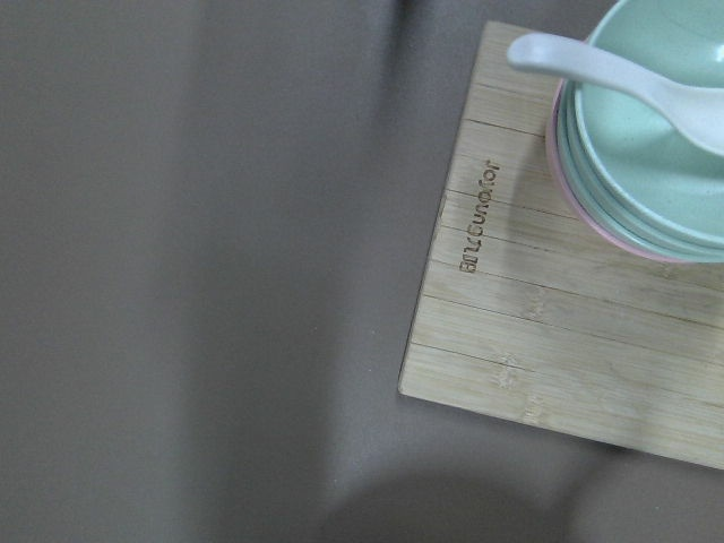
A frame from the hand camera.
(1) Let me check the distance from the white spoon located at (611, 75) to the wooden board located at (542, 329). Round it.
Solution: 16 centimeters
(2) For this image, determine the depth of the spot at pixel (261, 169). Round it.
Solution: 34 centimeters
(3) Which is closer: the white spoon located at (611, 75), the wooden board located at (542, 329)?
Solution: the white spoon
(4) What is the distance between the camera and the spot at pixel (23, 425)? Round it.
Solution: 35 centimeters
